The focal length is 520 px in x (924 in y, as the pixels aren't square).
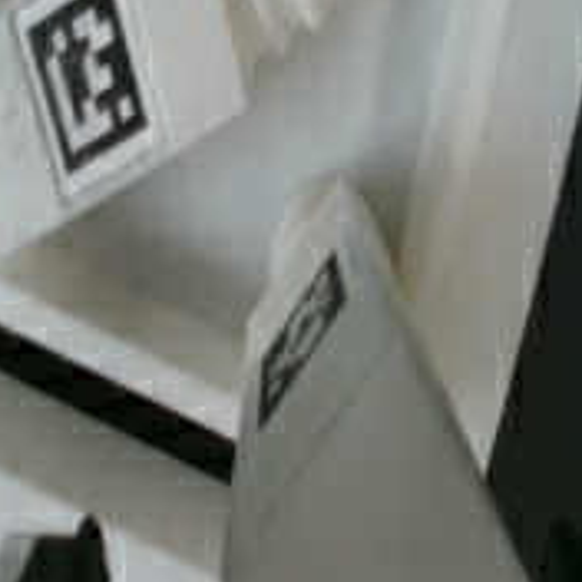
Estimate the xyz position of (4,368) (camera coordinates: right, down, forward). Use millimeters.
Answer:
(-87, 13, 160)

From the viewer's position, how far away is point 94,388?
160 mm

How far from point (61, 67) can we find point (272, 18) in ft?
0.157

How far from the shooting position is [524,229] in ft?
0.418

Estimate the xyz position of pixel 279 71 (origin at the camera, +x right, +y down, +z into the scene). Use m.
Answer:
(-0.003, -0.035, 0.147)

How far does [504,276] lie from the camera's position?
0.129 meters

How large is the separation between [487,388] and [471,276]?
0.69 inches

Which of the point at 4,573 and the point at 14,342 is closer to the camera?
the point at 4,573

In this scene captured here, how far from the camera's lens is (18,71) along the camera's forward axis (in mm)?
116

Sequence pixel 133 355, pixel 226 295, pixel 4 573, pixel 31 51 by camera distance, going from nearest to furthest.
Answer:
1. pixel 4 573
2. pixel 31 51
3. pixel 133 355
4. pixel 226 295

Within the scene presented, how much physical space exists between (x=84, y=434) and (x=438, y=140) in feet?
0.368

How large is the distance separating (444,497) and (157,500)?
102 millimetres

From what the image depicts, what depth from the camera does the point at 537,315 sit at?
0.160 m

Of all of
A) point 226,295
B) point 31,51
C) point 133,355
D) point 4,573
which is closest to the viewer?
point 4,573

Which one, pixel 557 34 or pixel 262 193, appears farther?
pixel 262 193

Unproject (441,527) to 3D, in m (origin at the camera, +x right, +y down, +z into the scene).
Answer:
(0.020, 0.018, 0.069)

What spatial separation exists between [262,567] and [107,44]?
0.078 meters

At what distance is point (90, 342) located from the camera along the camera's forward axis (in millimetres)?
136

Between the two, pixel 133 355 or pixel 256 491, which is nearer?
pixel 256 491

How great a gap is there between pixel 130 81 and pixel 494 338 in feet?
0.309

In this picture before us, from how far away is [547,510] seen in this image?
0.559 ft

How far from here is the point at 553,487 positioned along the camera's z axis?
0.169m

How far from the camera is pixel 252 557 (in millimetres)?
70
